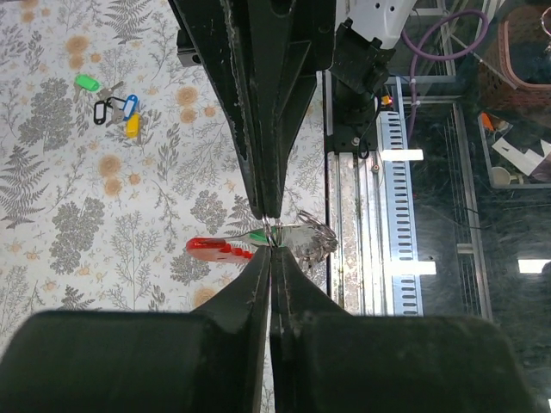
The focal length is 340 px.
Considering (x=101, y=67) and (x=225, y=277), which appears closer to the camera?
(x=225, y=277)

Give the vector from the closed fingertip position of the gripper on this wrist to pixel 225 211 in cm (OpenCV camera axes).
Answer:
(-8.0, -1.8, 38.6)

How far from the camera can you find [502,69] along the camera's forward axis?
1.881ft

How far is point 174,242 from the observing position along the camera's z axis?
527 mm

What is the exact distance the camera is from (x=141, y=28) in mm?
650

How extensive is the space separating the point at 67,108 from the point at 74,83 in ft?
0.183

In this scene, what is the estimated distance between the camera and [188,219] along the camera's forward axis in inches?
21.08

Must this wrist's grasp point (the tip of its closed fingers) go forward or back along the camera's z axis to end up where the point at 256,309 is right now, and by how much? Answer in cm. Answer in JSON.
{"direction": "back", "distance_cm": 7.1}

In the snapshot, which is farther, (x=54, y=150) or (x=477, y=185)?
(x=54, y=150)

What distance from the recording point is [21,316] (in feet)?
1.679

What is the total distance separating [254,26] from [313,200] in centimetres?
42.7

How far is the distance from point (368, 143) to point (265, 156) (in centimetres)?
45.0

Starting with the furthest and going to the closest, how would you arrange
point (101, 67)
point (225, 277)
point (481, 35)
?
point (101, 67) > point (481, 35) > point (225, 277)

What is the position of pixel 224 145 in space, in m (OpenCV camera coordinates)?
(-0.090, -0.110, 0.567)

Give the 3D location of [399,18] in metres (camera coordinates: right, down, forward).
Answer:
(0.149, -0.234, 0.403)

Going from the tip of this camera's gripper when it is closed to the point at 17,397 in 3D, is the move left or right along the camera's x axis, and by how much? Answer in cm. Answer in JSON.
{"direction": "left", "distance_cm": 1.9}

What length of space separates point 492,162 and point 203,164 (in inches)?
18.38

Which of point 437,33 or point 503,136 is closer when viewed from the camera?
point 503,136

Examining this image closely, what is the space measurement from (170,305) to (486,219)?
495mm

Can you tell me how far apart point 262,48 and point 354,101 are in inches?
17.70

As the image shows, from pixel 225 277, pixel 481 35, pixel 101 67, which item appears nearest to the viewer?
pixel 225 277

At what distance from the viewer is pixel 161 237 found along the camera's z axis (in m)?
0.531

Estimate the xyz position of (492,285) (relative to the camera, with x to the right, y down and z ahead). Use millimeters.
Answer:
(309, 107, 475)

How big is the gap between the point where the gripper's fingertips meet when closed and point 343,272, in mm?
369

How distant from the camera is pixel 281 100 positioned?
0.450 feet

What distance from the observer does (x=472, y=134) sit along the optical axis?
1.779 ft

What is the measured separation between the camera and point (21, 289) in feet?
1.716
